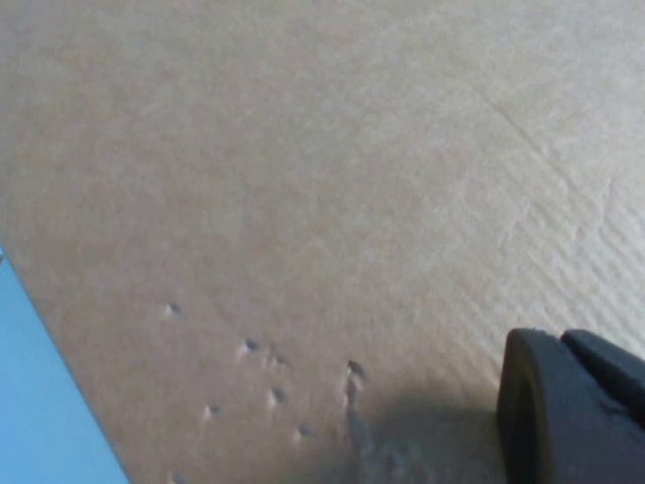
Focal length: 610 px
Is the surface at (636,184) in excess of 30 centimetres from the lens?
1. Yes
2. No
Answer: 2
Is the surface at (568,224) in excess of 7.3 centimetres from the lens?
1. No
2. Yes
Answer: 2
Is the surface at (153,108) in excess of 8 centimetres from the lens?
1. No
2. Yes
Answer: 2
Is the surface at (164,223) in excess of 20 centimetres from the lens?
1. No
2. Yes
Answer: 1
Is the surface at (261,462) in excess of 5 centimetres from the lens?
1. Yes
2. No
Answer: 1
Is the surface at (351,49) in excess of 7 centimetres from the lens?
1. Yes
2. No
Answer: 1
